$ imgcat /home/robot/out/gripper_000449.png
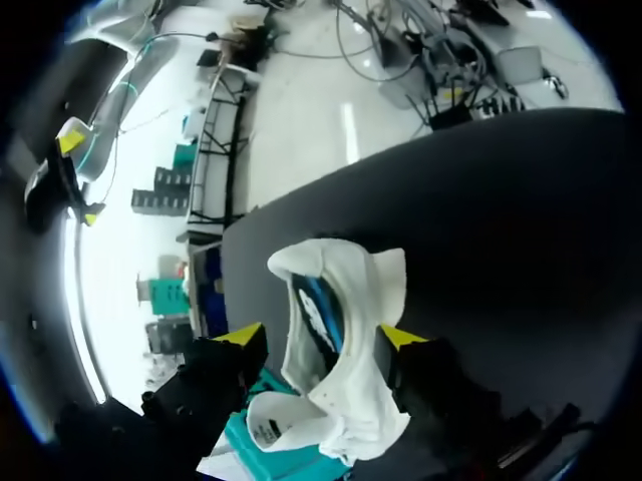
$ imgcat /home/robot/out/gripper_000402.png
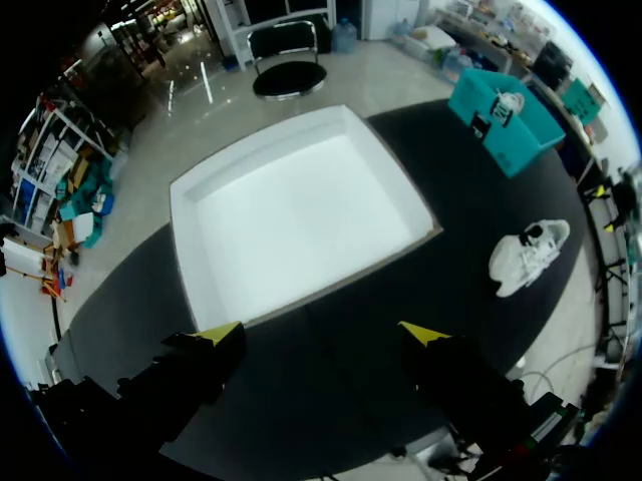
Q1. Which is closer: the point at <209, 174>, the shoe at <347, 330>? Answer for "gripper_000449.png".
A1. The shoe at <347, 330> is the nearer one.

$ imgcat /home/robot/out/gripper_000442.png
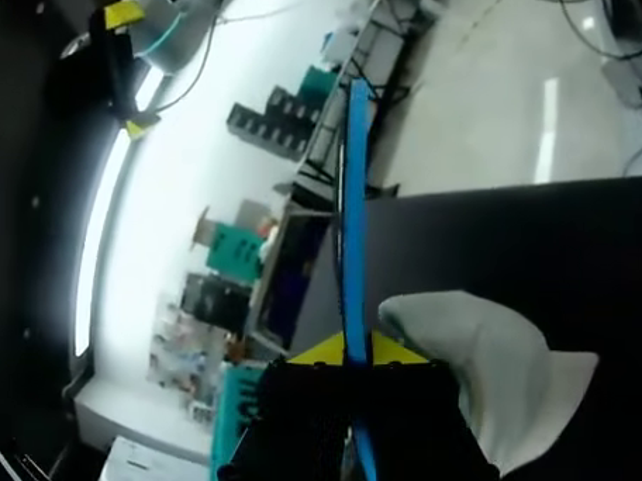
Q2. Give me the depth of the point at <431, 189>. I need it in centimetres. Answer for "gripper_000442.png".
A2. 174.3 centimetres or so.

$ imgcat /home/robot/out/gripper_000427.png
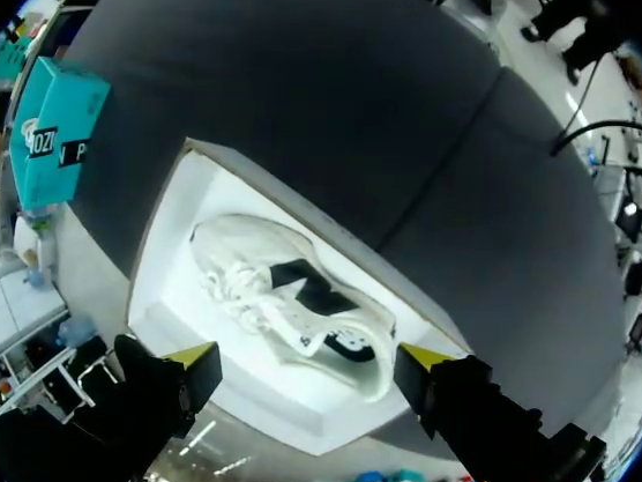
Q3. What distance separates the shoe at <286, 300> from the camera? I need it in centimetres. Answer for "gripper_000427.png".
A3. Its depth is about 23.1 centimetres.

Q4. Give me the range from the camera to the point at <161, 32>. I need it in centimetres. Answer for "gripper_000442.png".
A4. Close to 32.7 centimetres.

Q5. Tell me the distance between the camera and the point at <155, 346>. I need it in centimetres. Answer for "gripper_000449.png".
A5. It's roughly 167.4 centimetres from the lens.

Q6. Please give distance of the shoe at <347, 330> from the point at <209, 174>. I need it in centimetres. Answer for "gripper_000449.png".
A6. Estimated: 321.7 centimetres.

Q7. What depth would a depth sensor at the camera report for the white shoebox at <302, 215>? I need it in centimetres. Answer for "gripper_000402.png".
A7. Somewhere near 38.8 centimetres.

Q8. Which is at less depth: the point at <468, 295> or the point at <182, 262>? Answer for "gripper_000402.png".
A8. I'd say the point at <182, 262>.

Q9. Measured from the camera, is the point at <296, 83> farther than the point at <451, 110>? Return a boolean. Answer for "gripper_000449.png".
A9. True

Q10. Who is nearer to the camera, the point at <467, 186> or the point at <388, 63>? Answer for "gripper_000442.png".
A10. Closer: the point at <467, 186>

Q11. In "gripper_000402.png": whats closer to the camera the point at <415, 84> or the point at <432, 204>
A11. The nearer one is the point at <432, 204>.

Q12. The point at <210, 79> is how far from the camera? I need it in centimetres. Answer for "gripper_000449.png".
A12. 229.3 centimetres from the camera.

